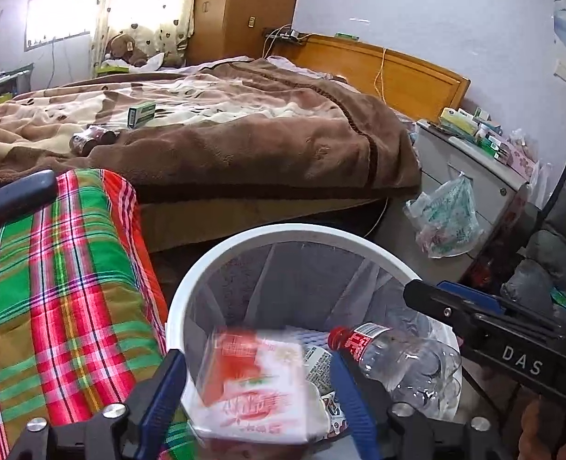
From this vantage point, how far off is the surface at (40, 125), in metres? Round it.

0.61 metres

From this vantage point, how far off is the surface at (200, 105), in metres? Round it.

0.90 metres

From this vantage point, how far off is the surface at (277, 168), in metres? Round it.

0.66 metres

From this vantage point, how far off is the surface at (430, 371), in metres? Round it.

0.17 metres

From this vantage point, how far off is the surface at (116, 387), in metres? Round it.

0.13 metres

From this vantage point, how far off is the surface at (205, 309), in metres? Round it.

0.23 metres

